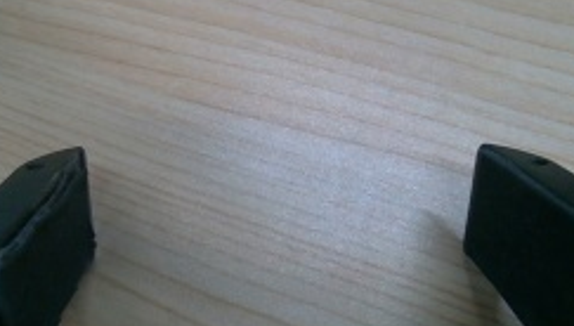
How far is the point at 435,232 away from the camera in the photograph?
11.2 centimetres

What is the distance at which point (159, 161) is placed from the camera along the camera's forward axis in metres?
0.114

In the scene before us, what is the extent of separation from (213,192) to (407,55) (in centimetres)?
6.1

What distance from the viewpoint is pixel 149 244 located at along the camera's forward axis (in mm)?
105

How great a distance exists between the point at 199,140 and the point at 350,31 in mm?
50

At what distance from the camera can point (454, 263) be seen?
0.359ft

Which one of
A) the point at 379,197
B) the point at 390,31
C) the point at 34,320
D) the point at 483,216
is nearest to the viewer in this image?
the point at 34,320

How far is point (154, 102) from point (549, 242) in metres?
0.085

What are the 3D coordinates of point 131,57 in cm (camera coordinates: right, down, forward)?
(-3.9, -2.7, 12.6)

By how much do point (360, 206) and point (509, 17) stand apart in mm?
70

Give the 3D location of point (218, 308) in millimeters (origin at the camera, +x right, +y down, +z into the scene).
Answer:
(-14, 28, 101)

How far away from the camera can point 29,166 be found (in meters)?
0.080

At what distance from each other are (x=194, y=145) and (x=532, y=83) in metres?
0.084

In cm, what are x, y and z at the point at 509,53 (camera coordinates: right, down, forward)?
(5.6, -2.8, 13.5)

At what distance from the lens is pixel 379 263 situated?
4.25 inches

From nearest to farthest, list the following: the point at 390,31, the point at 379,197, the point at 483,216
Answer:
the point at 483,216 < the point at 379,197 < the point at 390,31

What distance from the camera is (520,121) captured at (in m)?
0.126

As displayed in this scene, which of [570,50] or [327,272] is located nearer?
[327,272]

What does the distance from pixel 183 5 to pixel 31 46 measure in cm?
4.1

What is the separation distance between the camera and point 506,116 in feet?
0.414

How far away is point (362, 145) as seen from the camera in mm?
120

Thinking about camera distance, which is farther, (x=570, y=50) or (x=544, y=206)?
(x=570, y=50)

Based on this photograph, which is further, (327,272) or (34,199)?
(327,272)
